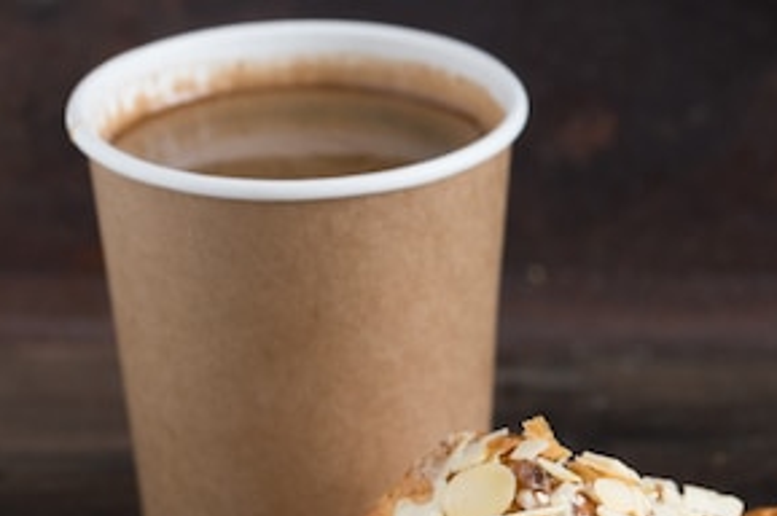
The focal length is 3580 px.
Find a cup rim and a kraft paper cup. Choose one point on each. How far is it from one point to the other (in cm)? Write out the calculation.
Cup rim: pixel (280, 47), depth ≈ 66.9 cm
Kraft paper cup: pixel (294, 307), depth ≈ 63.5 cm
Offset across the image ≈ 5.2 cm
Depth offset = 66.9 - 63.5 = 3.4 cm
Distance = √(offset across the image² + depth offset²) = √(5.2² + 3.4²) = 6.2 cm
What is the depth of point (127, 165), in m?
0.623
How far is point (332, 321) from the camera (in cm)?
63.9
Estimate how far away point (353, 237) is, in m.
0.632
